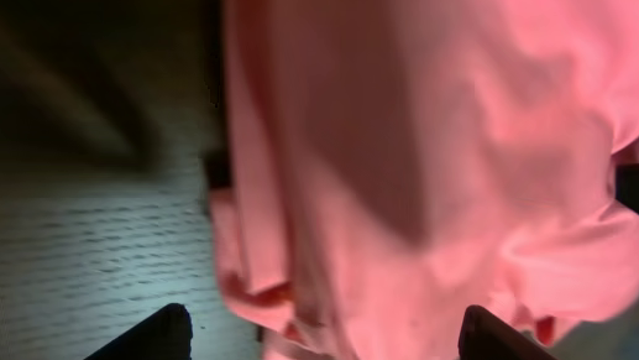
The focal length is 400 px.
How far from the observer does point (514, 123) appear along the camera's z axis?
116 millimetres

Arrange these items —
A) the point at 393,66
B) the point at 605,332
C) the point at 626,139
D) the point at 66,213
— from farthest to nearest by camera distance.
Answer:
the point at 605,332
the point at 626,139
the point at 66,213
the point at 393,66

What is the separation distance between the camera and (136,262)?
0.416 ft

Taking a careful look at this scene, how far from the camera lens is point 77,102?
0.10 meters

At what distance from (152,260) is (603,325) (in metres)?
0.32

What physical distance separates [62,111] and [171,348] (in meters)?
0.07

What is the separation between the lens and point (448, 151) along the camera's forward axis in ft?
0.35

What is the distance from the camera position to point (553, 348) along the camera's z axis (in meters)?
0.27

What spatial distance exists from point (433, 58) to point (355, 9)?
0.076ft

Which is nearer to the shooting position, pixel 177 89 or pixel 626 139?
pixel 177 89

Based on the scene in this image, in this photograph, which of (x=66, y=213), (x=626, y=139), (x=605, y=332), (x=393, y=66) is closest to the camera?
(x=393, y=66)

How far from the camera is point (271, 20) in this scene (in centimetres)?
8.2

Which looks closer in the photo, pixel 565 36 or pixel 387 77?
pixel 387 77

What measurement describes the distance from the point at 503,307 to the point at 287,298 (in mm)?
111

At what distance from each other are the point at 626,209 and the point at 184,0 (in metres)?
0.18

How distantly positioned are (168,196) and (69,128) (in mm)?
32

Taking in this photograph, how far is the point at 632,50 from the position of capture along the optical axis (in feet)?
0.42

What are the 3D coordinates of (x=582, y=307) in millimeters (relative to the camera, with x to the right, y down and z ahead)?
(125, 60, 188)

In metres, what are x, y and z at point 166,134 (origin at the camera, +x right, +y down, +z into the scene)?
(-0.044, -0.013, 0.117)

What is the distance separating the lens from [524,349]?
0.07m

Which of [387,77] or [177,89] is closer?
[387,77]

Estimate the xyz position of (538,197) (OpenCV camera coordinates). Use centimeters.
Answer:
(7.3, 0.6, 13.2)

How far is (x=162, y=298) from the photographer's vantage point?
0.14 meters
